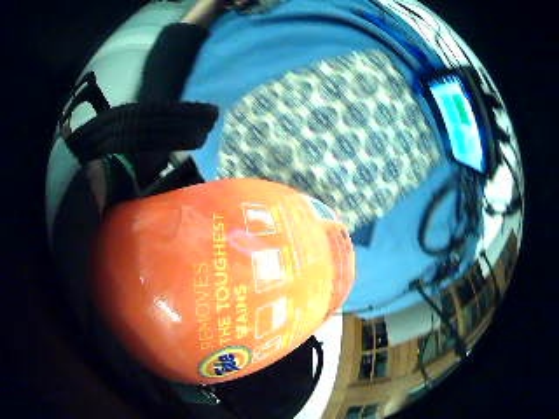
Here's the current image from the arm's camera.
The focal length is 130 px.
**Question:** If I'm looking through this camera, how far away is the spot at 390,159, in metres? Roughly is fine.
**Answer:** Approx. 0.12 m.

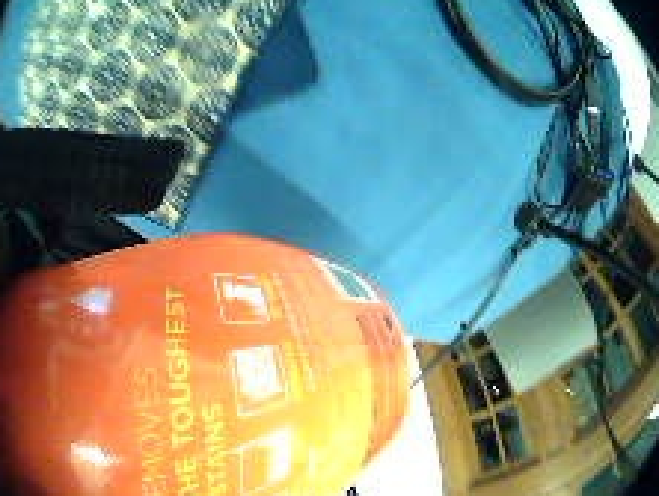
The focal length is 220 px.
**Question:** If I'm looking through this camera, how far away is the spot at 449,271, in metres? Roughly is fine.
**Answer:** Approx. 0.22 m.

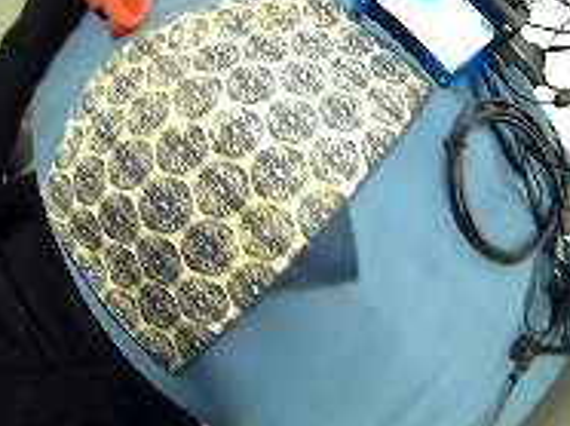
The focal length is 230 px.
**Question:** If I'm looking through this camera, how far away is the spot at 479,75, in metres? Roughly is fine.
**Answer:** Approx. 0.16 m.

